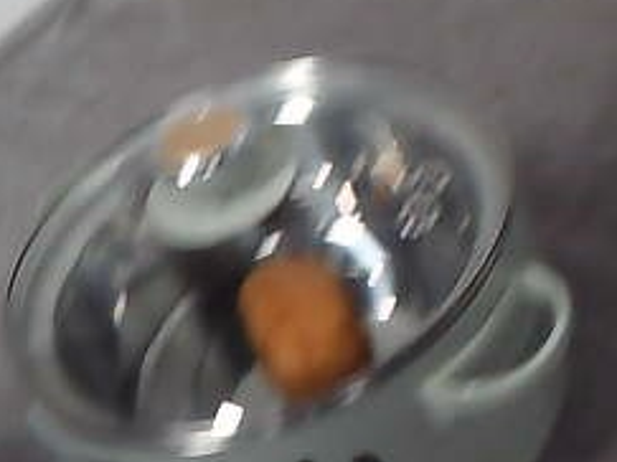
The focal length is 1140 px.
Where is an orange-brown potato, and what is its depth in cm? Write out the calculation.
Pixel: (298, 313)
Endpoints: (255, 346), (348, 300)
Span in the image = √((348 − 255)² + (346 − 300)²) = 104 px
Actual span ≈ 4.7 cm
Distance from the camera = focal length × actual span ÷ span in the image = 1140 × 4.7 ÷ 104 = 51.5 cm
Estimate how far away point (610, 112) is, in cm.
71.6
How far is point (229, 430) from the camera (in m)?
0.43
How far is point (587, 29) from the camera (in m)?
0.79
